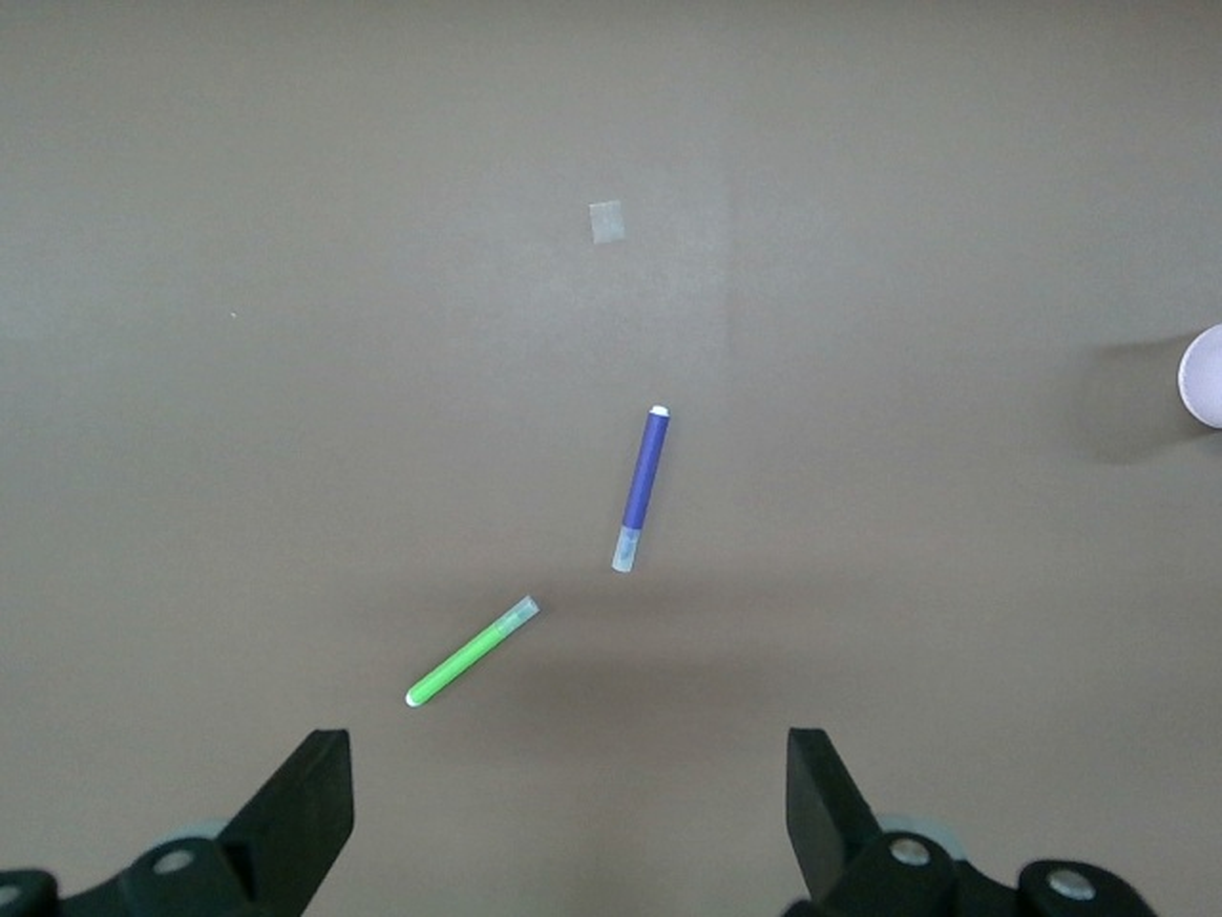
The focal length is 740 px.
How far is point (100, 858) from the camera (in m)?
0.635
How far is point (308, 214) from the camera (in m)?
0.572
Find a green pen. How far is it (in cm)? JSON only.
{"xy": [472, 652], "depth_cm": 59.3}
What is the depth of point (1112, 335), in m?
0.561
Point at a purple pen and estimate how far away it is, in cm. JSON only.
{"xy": [644, 488], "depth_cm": 57.8}
